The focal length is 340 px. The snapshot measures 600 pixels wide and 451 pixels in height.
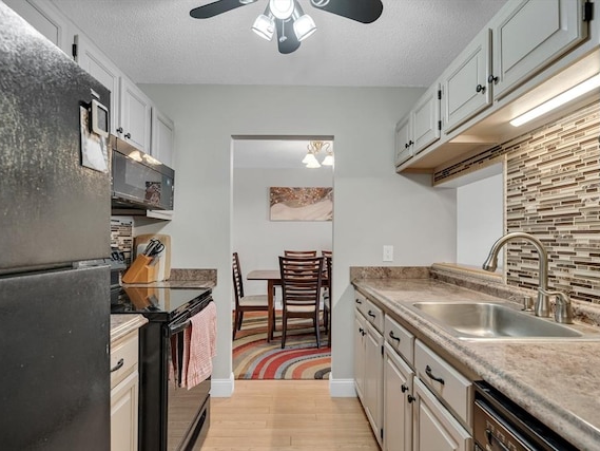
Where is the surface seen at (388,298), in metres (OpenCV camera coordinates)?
(0.45, 0.37, 1.72)

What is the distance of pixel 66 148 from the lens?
2.08ft

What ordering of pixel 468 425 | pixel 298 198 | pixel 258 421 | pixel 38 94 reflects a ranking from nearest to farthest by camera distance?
pixel 38 94 → pixel 468 425 → pixel 258 421 → pixel 298 198

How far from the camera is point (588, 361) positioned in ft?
2.75

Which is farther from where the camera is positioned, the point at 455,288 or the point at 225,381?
the point at 225,381

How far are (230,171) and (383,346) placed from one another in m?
1.68

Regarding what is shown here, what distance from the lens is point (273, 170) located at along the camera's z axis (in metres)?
5.67

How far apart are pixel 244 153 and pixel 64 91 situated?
4260mm

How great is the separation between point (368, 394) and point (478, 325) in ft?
2.76

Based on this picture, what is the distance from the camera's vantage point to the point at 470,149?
6.79 feet

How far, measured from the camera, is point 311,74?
2433mm

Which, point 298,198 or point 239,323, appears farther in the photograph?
point 298,198

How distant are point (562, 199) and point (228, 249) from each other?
6.78 ft

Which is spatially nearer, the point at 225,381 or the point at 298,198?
the point at 225,381

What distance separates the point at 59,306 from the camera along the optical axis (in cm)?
60

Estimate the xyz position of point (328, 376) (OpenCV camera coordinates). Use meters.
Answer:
(0.24, 1.28, 2.88)

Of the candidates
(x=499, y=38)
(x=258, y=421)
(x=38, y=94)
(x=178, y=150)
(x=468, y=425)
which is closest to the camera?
(x=38, y=94)

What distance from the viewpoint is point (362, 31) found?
1.90m

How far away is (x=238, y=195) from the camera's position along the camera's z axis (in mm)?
5648

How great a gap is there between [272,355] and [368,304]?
5.28ft

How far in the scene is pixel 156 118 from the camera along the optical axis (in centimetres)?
232

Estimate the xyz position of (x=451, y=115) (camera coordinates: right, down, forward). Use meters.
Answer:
(0.75, -0.54, 1.66)

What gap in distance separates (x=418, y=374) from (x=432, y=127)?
130 centimetres
